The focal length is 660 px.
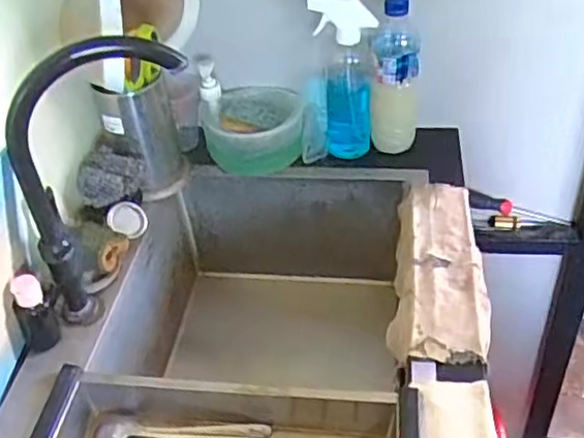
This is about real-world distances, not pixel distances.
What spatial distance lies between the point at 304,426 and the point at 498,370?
0.84m

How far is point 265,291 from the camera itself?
1106 millimetres

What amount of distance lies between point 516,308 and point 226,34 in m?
0.74

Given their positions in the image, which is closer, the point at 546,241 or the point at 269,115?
the point at 269,115

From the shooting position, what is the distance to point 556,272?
1202 millimetres

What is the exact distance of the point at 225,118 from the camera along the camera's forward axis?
0.93 m

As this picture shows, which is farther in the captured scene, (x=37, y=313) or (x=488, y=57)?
(x=488, y=57)

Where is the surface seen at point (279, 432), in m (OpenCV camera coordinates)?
(-0.013, 0.225, 0.699)

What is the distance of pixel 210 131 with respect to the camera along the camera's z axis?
941 millimetres

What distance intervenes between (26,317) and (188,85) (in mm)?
450

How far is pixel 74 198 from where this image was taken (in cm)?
85.8

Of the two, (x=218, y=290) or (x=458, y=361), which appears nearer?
(x=458, y=361)

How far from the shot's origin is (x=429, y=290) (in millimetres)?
778

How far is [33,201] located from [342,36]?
1.473 feet

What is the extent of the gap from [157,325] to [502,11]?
0.70 meters

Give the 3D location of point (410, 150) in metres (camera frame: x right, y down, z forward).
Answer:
(0.176, -0.102, 0.990)

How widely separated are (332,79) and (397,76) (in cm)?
8.9

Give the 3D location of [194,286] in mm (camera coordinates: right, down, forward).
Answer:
(-162, 113, 1105)

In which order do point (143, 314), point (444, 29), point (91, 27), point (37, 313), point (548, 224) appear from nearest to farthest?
point (37, 313)
point (91, 27)
point (143, 314)
point (444, 29)
point (548, 224)

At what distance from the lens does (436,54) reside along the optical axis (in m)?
1.10

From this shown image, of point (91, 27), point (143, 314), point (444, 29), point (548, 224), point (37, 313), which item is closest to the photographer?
point (37, 313)

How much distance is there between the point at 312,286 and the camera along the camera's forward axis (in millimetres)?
1089

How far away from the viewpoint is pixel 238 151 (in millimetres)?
942
